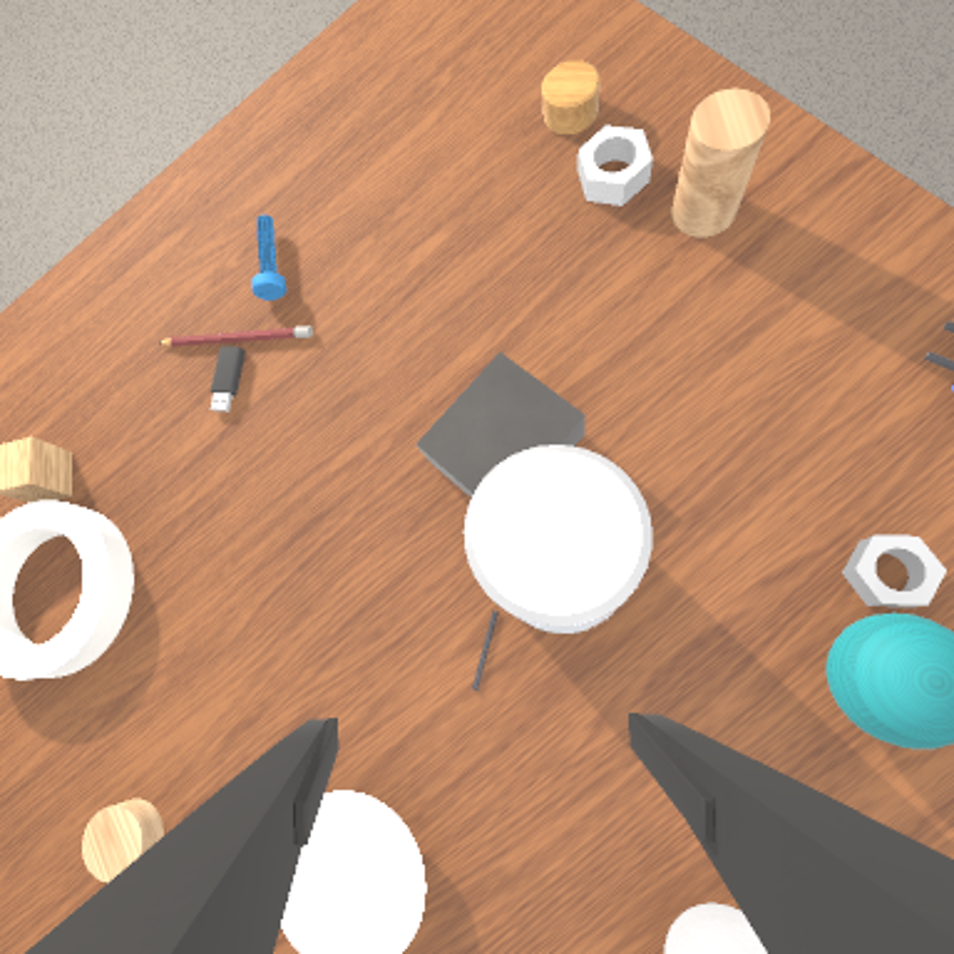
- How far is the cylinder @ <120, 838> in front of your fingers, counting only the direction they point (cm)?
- 21.7 cm.
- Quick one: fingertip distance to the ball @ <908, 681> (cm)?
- 22.5 cm.
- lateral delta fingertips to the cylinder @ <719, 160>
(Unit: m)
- 0.134 m to the right.
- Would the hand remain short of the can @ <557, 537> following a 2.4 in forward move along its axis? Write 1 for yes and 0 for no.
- 1
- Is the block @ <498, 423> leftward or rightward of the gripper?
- Right.
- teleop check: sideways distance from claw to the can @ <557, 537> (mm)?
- 40 mm to the right.
